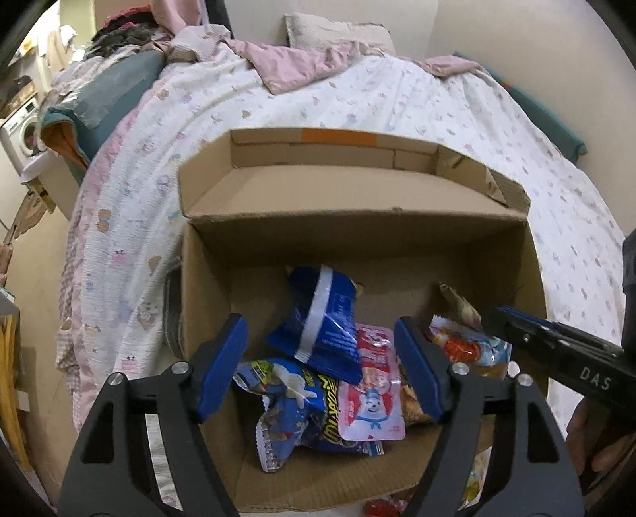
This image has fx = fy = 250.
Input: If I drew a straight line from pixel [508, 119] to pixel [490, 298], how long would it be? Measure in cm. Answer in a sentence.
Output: That's roughly 86.1 cm.
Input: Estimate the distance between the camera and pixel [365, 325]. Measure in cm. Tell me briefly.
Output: Maybe 20.8 cm.
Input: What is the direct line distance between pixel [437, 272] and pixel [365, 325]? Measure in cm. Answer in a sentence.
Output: That's roughly 10.7 cm.
